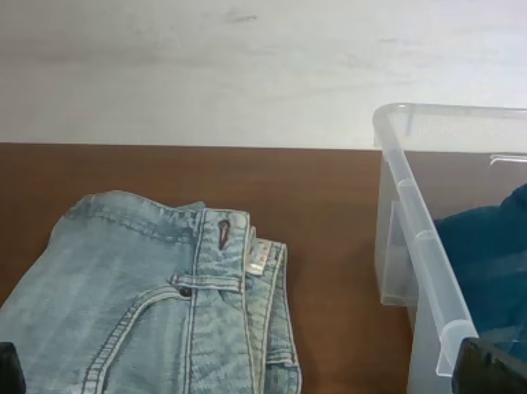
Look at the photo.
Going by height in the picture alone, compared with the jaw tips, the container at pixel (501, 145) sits higher.
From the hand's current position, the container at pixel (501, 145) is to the right.
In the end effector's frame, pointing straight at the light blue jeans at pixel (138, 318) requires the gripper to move down.
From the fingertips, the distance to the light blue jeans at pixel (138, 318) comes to 8.5 in.
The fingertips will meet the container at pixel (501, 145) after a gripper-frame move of 8.2 in to the right, 1.5 in down and 10.6 in forward.
